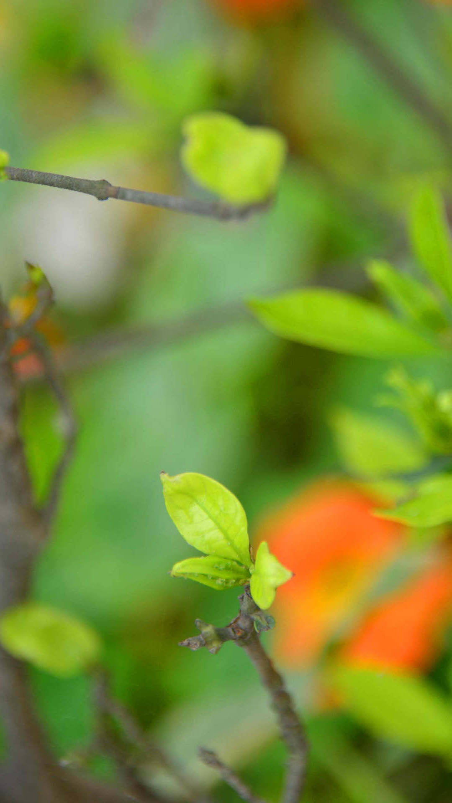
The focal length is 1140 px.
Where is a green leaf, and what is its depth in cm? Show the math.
Position in the image: (338, 324)
Opposite edges: (249, 303), (434, 349)
Size in pixels = sqrt((434 - 249)^2 + (349 - 303)^2) = 191 px
Actual size: about 4.2 cm
Depth = focal length * actual size / size in pixels = 1140 * 4.2 / 191 = 25.1 cm
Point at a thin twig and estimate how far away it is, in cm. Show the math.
Position in the image: (137, 196)
Opposite edges: (5, 172), (263, 210)
Size in pixels = sqrt((263 - 5)^2 + (210 - 172)^2) = 261 px
Actual size: about 4.8 cm
Depth = focal length * actual size / size in pixels = 1140 * 4.8 / 261 = 21.0 cm
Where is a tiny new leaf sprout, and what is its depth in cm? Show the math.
Position in the image: (219, 539)
Opposite edges: (163, 471), (271, 603)
Size in pixels = sqrt((271 - 163)^2 + (603 - 471)^2) = 171 px
Actual size: about 2.9 cm
Depth = focal length * actual size / size in pixels = 1140 * 2.9 / 171 = 19.3 cm
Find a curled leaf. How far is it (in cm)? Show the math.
Position in the image: (232, 157)
Opposite edges: (183, 131), (277, 180)
Size in pixels = sqrt((277 - 183)^2 + (180 - 131)^2) = 106 px
Actual size: about 2.5 cm
Depth = focal length * actual size / size in pixels = 1140 * 2.5 / 106 = 26.9 cm
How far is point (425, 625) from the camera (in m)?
0.34
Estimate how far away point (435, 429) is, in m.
0.23
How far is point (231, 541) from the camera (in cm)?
19.7
